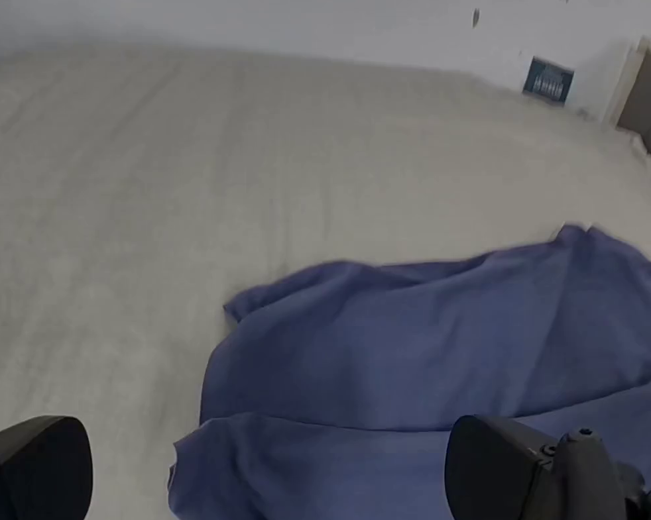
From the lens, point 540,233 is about 46.1 centimetres away.
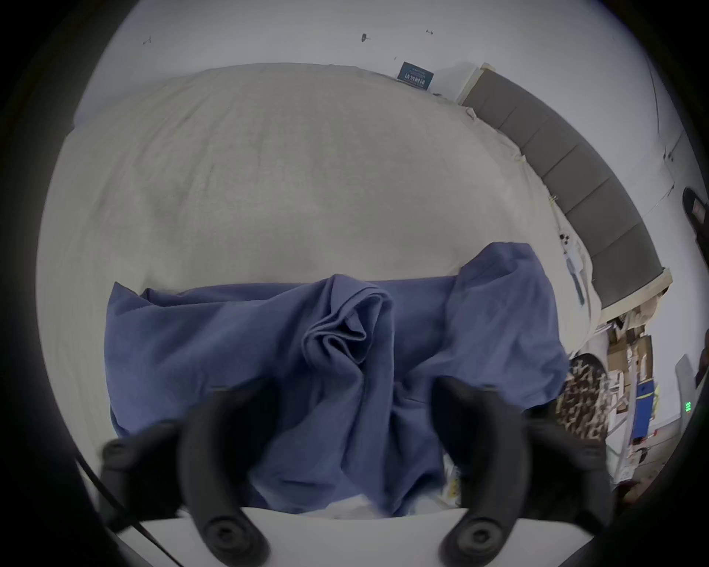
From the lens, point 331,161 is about 21.9 centimetres away.
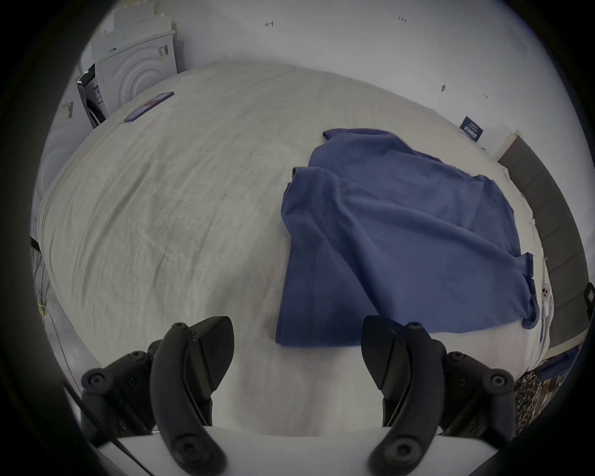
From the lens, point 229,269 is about 13.3 centimetres away.
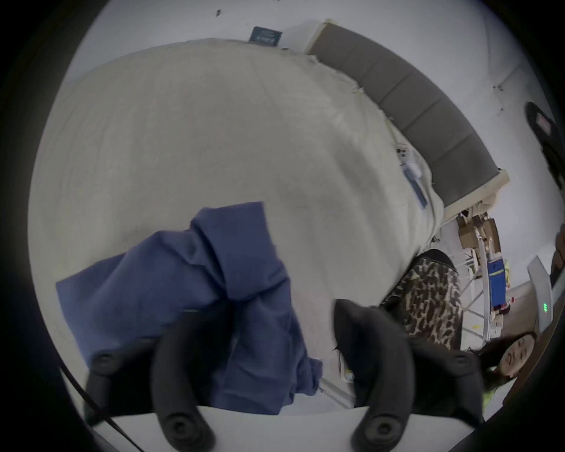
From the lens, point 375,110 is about 47.8 centimetres away.
